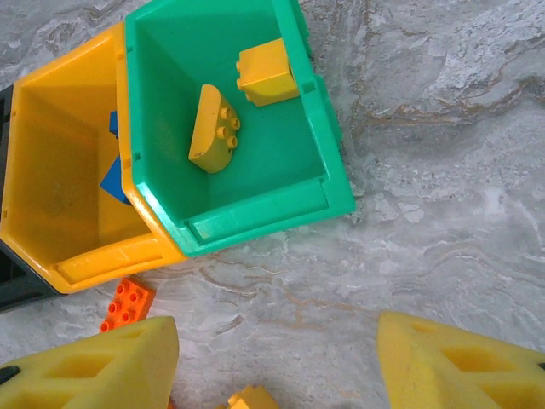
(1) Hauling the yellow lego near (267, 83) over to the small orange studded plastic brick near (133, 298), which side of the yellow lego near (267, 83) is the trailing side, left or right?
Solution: Right.
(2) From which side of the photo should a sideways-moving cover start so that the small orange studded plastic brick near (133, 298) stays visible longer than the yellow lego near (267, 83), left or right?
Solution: Right.
